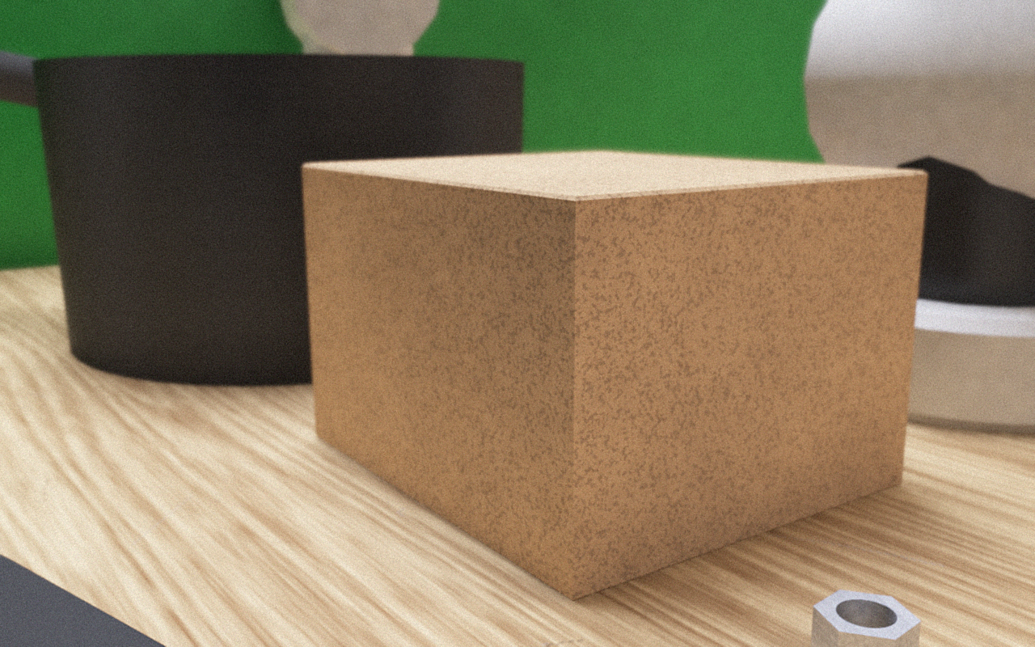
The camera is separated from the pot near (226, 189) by 13 inches.
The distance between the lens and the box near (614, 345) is 8 inches.
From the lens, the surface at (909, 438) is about 12 inches away.
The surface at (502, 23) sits 31 inches from the camera.
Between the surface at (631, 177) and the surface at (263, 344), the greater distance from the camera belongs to the surface at (263, 344).
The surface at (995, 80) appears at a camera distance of 11 inches.
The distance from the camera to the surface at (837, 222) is 9 inches.
